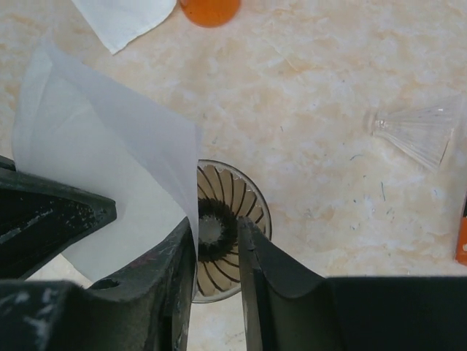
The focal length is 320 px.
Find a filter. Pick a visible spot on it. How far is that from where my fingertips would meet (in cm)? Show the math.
Where the fingertips would meet: pixel (217, 221), depth ≈ 14.9 cm
Filter: pixel (231, 199), depth ≈ 28.3 cm
Forward = object depth - fingertip depth = 28.3 - 14.9 = 13.4 cm
Right of the fingertips ≈ 0.9 cm
Down from the fingertips ≈ -0.1 cm
Distance = sqrt(forward^2 + right^2 + down^2) = sqrt(13.4^2 + 0.9^2 + (-0.1)^2) = 13.4 cm
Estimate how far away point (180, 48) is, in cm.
45.6
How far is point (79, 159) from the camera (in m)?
0.151
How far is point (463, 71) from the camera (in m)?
0.430
